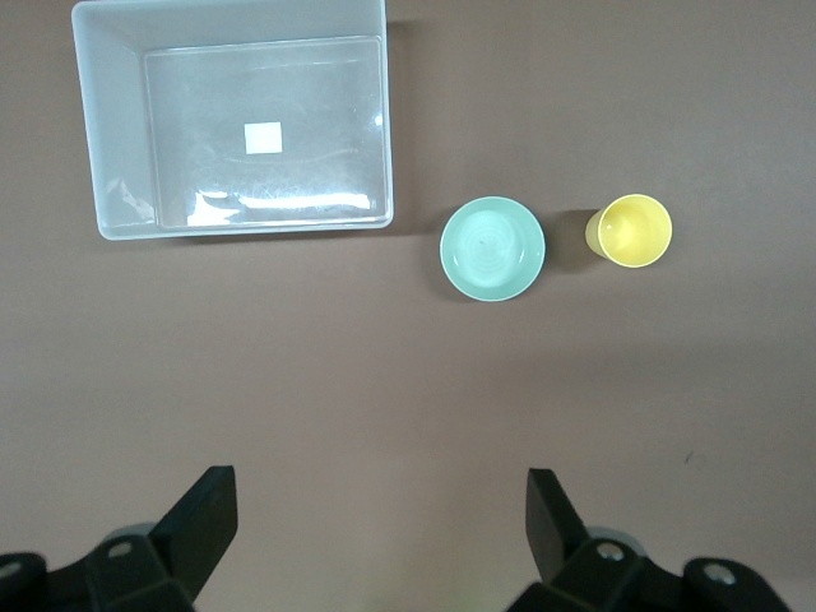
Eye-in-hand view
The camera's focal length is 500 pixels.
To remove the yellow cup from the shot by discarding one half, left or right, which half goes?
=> Right.
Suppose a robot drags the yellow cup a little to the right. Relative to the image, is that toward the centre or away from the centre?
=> Away from the centre.
